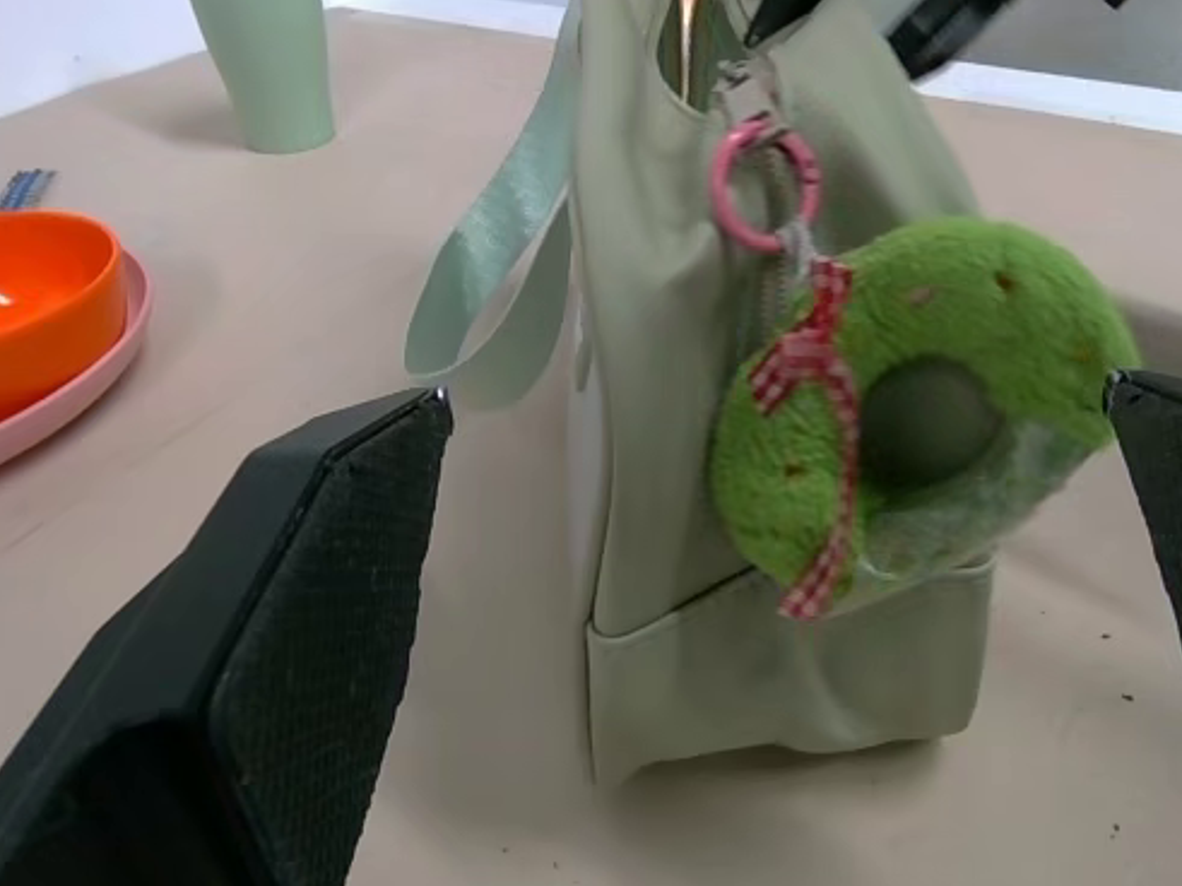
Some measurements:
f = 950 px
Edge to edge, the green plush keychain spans 7.0 centimetres.
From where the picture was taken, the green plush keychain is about 15.4 centimetres away.
